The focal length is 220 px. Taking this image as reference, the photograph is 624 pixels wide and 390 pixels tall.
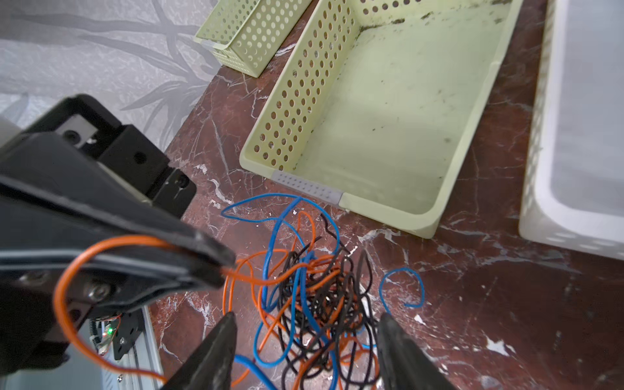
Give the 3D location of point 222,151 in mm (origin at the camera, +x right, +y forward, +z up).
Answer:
(-164, 442, 84)

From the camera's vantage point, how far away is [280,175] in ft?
0.692

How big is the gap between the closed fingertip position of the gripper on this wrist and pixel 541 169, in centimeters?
14.0

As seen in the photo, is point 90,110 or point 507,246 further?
point 507,246

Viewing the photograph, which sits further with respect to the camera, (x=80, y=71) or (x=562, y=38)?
(x=80, y=71)

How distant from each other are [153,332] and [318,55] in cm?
47.4

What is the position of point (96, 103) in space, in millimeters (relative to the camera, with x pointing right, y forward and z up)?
(-100, 106, 42)

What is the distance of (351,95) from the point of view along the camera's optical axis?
1.013 feet

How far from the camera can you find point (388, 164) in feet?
0.804

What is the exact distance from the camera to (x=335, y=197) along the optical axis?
0.171 meters

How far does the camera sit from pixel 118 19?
48.8 cm

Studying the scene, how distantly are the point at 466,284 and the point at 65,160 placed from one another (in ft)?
0.811

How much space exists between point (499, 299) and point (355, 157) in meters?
0.178

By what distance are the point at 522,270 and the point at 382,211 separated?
0.391ft

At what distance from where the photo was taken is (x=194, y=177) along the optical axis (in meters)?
0.462

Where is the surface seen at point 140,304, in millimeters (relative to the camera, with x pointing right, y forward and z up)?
(-67, 90, -41)

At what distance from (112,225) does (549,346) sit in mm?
248

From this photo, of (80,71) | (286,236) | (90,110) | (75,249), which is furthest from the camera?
(80,71)

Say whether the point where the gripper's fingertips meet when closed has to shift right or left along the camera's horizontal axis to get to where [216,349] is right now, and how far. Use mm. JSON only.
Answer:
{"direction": "left", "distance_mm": 28}

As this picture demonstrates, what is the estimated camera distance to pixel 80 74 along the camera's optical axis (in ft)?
1.601

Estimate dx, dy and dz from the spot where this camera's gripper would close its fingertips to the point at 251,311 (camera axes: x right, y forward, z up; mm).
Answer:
(-65, 181, -85)

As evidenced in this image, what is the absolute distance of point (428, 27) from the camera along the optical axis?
28.1 centimetres

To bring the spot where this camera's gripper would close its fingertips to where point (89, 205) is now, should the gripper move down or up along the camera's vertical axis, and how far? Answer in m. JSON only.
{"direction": "up", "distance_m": 0.048}

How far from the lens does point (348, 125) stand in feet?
0.961

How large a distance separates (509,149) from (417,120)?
8.5 cm

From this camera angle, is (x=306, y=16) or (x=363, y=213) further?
(x=306, y=16)

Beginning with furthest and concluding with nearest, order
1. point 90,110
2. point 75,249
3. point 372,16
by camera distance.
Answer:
point 372,16 > point 90,110 > point 75,249
